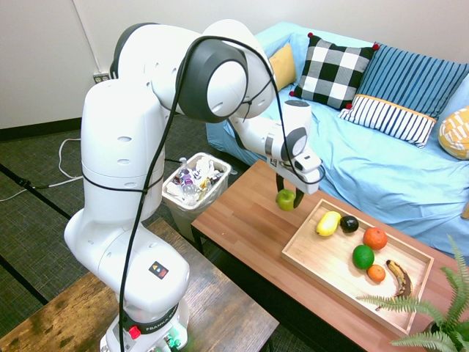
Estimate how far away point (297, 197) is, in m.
0.903
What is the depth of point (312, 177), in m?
0.809
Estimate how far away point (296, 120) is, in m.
0.730
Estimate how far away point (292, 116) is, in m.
0.731
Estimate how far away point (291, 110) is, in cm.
73.9
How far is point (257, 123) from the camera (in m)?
0.747
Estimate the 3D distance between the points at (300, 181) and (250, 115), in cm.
35.4
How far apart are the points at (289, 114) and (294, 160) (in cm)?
13.8
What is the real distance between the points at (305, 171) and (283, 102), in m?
0.198
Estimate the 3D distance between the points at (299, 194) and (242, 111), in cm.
42.7
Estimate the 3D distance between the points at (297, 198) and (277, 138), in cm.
26.9
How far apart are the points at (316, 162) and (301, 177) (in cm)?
6.4
